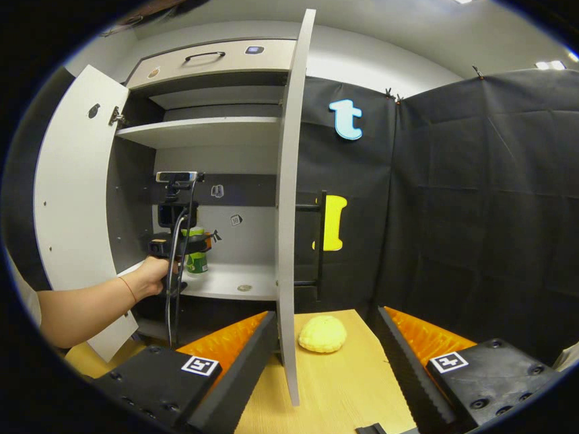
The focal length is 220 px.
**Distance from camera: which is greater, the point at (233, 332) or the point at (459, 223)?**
the point at (459, 223)

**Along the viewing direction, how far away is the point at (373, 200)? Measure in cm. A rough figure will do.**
109 cm

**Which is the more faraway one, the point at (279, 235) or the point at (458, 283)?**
the point at (458, 283)

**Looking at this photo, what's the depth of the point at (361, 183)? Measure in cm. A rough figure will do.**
107 cm

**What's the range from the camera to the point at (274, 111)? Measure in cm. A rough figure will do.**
69 cm

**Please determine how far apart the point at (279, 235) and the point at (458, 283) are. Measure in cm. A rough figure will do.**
89 cm

